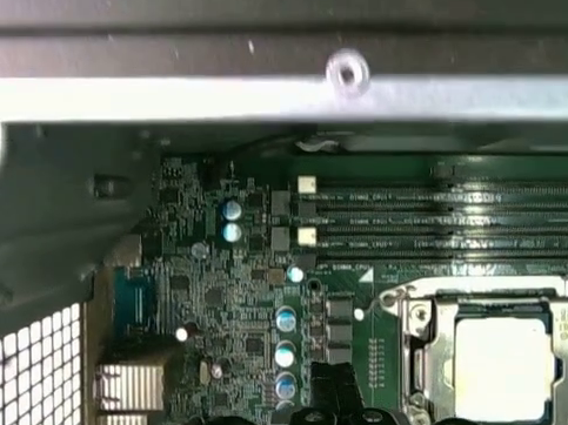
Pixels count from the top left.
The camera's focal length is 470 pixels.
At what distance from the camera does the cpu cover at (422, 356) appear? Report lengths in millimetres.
roughly 197 mm

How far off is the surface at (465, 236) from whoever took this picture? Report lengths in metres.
roughly 0.199 m

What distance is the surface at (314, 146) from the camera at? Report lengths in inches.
roughly 7.3 in

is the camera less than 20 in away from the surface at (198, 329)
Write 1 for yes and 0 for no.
1

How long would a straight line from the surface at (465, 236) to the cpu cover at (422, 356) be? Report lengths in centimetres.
roughly 5.4 cm

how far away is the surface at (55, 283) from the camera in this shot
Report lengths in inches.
roughly 4.9 in

